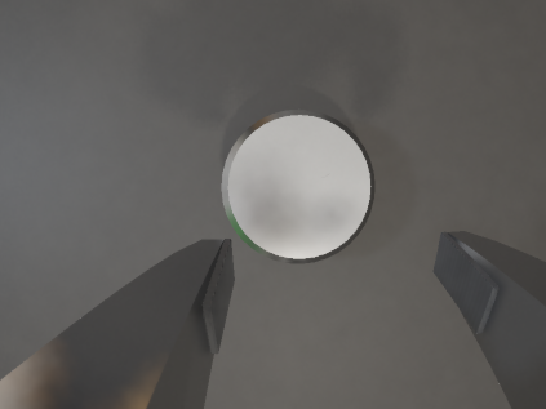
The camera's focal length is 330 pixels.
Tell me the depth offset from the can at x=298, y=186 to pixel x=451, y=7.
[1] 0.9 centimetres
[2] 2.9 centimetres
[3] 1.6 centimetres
2

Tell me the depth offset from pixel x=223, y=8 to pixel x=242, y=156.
-2.6 centimetres

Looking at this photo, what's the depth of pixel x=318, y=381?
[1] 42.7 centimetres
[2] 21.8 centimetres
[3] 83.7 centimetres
2

